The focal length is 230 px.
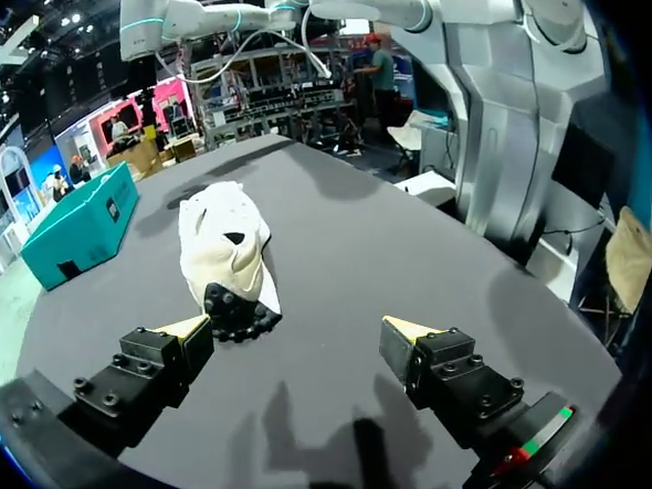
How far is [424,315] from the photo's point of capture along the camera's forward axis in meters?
0.234

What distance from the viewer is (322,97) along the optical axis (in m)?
2.403

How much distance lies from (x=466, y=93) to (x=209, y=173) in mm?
800

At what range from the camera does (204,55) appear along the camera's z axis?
1643 millimetres

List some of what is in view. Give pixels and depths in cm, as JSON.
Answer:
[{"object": "shoe", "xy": [228, 250], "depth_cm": 18.5}]

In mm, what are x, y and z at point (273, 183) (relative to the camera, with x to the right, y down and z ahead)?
(-122, -142, 524)

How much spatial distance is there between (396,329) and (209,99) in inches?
101.25

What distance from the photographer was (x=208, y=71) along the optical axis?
1621 millimetres

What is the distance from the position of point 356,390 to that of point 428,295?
138mm

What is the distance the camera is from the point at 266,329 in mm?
232

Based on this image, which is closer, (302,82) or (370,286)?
(370,286)

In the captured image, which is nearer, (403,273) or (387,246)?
(403,273)

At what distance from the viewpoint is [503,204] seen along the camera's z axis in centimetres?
51.0

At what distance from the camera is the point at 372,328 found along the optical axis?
0.230 metres

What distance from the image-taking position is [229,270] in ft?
0.607

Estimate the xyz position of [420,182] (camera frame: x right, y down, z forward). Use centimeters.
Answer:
(42.1, -26.8, 94.9)

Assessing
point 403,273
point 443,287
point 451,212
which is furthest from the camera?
point 451,212

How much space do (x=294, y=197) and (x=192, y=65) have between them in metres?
2.235
